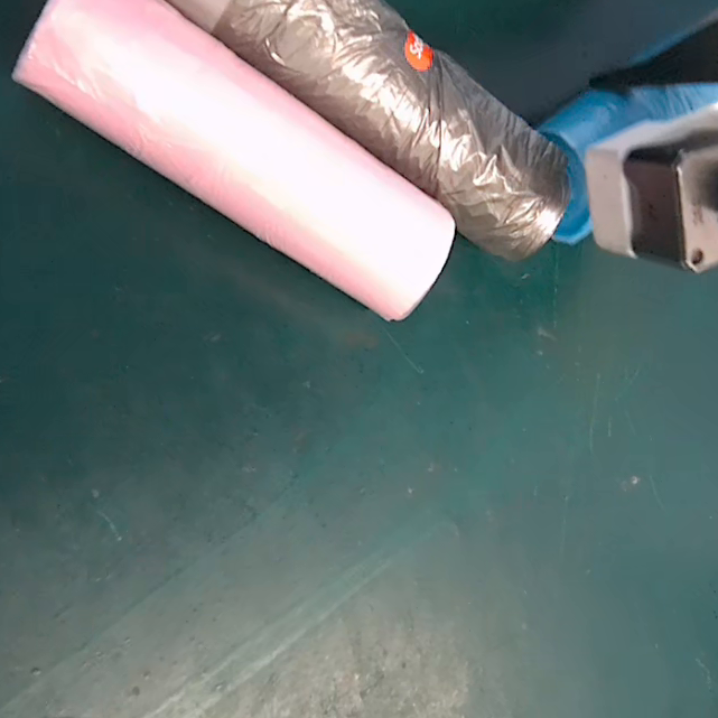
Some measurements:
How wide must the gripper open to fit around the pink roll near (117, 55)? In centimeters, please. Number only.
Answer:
3.7
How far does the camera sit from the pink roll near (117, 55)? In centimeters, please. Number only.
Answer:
19.3
